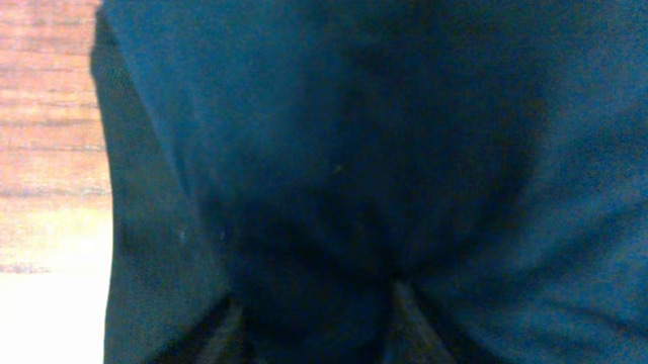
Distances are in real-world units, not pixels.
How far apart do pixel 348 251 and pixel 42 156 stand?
0.128 meters

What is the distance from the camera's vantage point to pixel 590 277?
0.463 ft

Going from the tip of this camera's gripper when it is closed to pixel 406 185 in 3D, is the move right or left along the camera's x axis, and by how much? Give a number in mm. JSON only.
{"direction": "right", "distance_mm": 36}

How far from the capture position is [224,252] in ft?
0.437

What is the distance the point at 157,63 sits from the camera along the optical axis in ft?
0.438

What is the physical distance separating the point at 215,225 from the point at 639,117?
186 millimetres

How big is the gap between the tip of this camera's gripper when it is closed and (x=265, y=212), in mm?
50

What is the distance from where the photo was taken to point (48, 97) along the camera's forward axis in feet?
0.424

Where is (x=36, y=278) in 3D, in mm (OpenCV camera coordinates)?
(-112, 39, 129)

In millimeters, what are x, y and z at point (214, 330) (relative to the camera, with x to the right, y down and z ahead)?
(-21, 30, 66)

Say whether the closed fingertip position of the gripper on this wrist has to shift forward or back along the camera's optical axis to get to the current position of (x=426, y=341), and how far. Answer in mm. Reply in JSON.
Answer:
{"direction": "back", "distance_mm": 30}

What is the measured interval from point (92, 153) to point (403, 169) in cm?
12.7

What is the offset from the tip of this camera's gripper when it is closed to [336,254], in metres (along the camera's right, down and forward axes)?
(0.007, -0.005, 0.040)

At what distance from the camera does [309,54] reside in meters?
0.133

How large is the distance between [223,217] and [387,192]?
0.224 feet

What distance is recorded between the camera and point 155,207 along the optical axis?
0.444 feet

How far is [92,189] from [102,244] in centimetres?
2.3

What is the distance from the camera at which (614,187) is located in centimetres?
13.9

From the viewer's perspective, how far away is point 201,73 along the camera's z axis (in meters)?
0.133

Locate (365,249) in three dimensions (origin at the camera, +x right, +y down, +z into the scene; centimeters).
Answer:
(1.8, 2.8, 13.5)

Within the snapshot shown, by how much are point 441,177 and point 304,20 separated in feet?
0.282

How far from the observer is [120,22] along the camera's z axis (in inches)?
5.13
